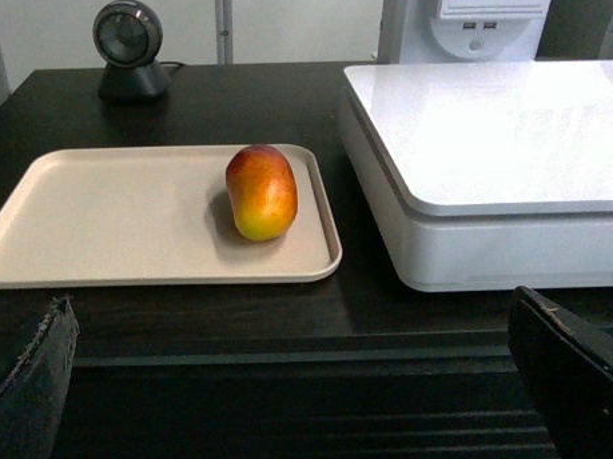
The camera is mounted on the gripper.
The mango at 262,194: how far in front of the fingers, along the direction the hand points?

11.7 in

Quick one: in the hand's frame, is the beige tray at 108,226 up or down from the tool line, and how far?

8.3 in down

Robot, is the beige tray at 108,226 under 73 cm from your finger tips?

yes

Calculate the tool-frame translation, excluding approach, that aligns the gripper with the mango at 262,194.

0.4 in right / 6.3 in down

